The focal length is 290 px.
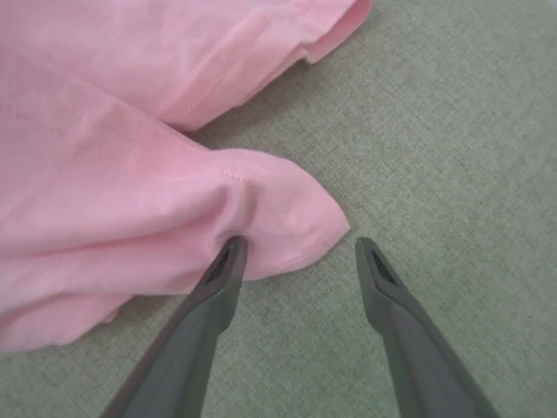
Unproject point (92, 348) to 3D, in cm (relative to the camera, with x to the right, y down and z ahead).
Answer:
(-7.0, 5.2, 11.0)

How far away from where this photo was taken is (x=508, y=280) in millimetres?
117

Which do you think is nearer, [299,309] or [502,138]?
[299,309]

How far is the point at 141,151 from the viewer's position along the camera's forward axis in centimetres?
10.6

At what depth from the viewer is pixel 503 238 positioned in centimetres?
12.0

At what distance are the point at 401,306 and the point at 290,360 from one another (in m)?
0.06

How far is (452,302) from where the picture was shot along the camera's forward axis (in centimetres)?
11.4

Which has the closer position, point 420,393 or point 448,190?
point 420,393

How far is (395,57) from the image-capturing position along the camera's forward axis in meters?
0.13

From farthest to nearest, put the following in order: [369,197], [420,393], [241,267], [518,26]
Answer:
[518,26] > [369,197] > [241,267] > [420,393]

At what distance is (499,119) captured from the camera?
132mm

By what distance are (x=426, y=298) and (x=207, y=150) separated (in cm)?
10.6

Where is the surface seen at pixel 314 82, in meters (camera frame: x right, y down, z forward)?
(0.016, -0.056, 0.124)

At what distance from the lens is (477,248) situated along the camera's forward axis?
0.388 feet

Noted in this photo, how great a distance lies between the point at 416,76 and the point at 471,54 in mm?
39

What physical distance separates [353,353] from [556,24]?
21.8 cm

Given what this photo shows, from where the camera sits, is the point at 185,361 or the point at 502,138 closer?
the point at 185,361

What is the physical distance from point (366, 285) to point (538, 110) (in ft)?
0.47

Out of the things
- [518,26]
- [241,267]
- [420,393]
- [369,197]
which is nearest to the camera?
[420,393]

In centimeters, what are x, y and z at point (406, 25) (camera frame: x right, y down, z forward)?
(6.4, -9.2, 13.6)

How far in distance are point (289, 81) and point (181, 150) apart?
5.5 centimetres

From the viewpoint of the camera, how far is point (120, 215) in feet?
0.33

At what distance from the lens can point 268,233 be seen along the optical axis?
0.349ft
